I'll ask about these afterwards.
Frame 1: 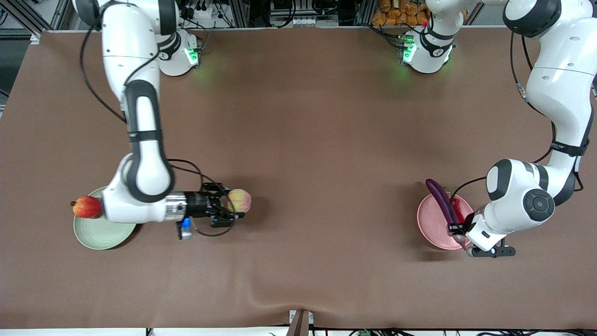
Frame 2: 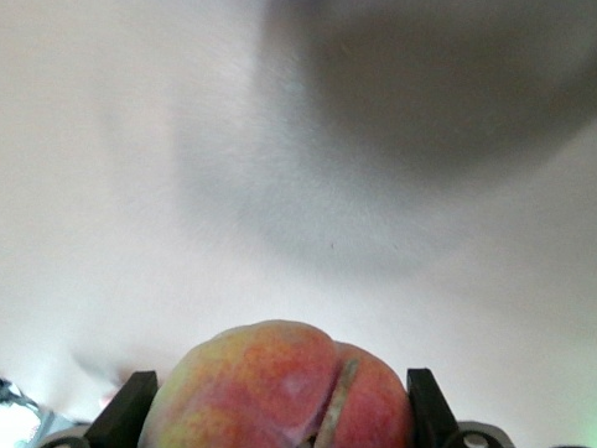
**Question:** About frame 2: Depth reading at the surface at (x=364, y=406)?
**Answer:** About 4.8 inches.

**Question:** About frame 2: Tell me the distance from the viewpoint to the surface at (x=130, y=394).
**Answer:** The depth is 5.4 inches.

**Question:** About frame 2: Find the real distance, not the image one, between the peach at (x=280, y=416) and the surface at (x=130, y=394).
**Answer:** My estimate is 1.8 inches.

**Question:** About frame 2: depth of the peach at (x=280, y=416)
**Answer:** It's about 4.7 inches away.

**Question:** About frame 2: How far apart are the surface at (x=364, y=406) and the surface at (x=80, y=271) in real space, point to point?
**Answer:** Roughly 10.9 inches.

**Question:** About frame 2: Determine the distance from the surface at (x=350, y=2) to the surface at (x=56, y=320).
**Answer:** Best guess: 18.3 inches.

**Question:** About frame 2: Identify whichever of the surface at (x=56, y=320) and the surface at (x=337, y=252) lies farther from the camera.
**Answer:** The surface at (x=56, y=320), by depth.

